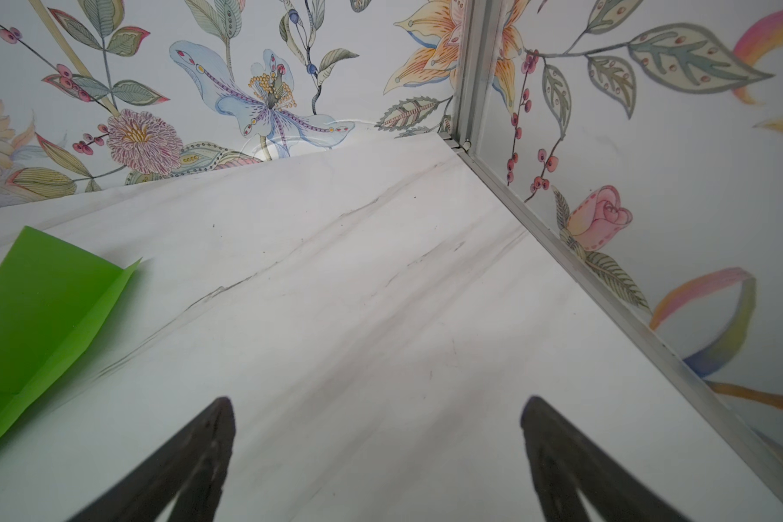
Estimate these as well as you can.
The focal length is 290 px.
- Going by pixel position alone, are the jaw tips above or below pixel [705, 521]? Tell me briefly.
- The jaw tips appear above pixel [705, 521] in the frame.
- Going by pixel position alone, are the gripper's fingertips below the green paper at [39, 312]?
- Yes.
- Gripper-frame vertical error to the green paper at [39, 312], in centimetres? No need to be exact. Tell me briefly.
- Go 5cm down.
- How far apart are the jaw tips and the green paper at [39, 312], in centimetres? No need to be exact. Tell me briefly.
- The fingertips are 27cm from the green paper.
